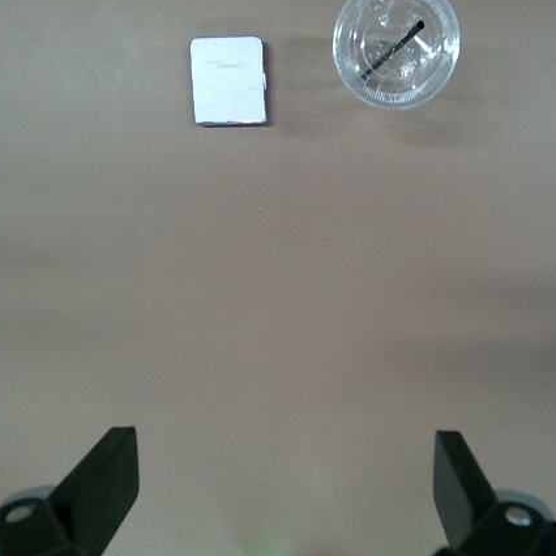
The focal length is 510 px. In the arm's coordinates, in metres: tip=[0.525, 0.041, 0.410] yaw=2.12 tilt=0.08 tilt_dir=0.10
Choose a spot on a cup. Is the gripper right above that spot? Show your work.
Cup: at (397, 41)
Where the gripper would land: (324, 243)
Gap right in the picture ≈ 0.062 m
Gap up in the picture ≈ 0.184 m
Picture right, in the arm's axes = (cos(yaw), sin(yaw)) = (cos(2.12), sin(2.12)) = (-0.522, 0.853)
Picture up, in the arm's axes = (-sin(yaw), cos(yaw)) = (-0.853, -0.522)
Move = gap right × picture right + gap up × picture up = 0.062 × (-0.522, 0.853) + 0.184 × (-0.853, -0.522) = (-0.189, -0.043) m
Target = tip + move = (0.525, 0.041) + (-0.189, -0.043) = (0.336, -0.002) m
Distance to move = √((-0.189)² + (-0.043)²) = 0.194 m
Lined up (within 0.02 m)? 0.194 ≥ 0.02, so no
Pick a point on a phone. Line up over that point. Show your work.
Phone: at (227, 81)
Where the gripper would land: (324, 243)
Gap right in the picture ≈ -0.097 m
Gap up in the picture ≈ 0.173 m
Picture right, in the arm's axes = (cos(yaw), sin(yaw)) = (cos(2.12), sin(2.12)) = (-0.522, 0.853)
Picture up, in the arm's axes = (-sin(yaw), cos(yaw)) = (-0.853, -0.522)
Move = gap right × picture right + gap up × picture up = -0.097 × (-0.522, 0.853) + 0.173 × (-0.853, -0.522) = (-0.097, -0.173) m
Target = tip + move = (0.525, 0.041) + (-0.097, -0.173) = (0.428, -0.132) m
Distance to move = √((-0.097)² + (-0.173)²) = 0.198 m
Lined up to begin with (within 0.02 m)? 0.198 ≥ 0.02, so no
